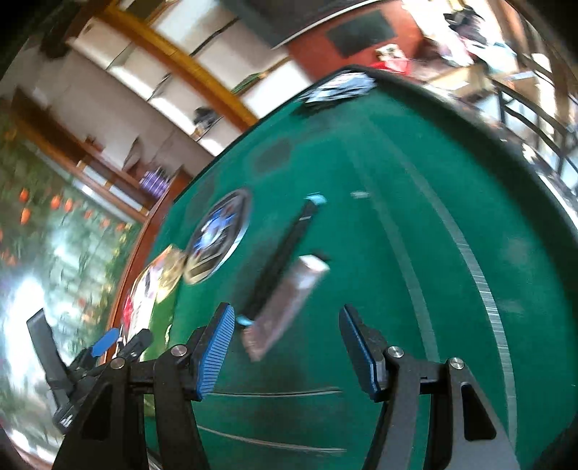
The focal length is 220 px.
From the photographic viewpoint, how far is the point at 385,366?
68mm

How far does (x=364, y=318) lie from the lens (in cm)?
14.7

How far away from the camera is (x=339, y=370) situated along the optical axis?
13.8 centimetres

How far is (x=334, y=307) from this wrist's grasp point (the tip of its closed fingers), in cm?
5.4

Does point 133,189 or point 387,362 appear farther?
point 133,189

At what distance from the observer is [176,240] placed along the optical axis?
538mm

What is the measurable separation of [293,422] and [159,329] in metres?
0.27

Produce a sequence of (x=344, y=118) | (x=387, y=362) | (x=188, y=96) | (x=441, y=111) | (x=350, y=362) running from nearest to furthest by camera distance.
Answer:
(x=387, y=362)
(x=350, y=362)
(x=441, y=111)
(x=344, y=118)
(x=188, y=96)

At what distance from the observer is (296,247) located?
0.23 m

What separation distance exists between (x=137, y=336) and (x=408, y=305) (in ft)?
0.81

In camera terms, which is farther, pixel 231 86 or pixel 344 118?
pixel 231 86

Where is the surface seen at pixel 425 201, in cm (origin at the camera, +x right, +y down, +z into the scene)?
(11.6, -4.0, 15.6)

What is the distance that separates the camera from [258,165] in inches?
16.48

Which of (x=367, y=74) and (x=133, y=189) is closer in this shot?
(x=367, y=74)

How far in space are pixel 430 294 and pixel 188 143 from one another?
1935 mm

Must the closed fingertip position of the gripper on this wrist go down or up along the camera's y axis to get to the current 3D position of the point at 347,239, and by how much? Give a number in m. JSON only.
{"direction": "up", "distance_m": 0.045}

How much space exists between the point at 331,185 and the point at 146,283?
433 millimetres

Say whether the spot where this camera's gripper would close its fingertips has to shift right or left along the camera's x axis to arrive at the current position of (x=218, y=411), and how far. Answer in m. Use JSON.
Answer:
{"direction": "left", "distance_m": 0.072}

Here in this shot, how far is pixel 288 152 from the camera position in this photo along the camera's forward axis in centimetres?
36.0

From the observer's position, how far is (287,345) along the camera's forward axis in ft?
0.58

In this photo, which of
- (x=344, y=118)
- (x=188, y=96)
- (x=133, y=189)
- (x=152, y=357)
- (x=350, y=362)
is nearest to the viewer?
(x=350, y=362)

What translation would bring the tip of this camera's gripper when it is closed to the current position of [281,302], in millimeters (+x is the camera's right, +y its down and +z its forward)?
(-5, 10, 61)

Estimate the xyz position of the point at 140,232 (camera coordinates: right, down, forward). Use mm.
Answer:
(-1035, -123, 1336)

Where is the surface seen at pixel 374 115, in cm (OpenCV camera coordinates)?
(12.8, -19.3, 26.0)

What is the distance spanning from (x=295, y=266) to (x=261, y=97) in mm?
1596

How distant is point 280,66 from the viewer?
3.791ft

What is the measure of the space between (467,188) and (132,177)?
6.369 ft
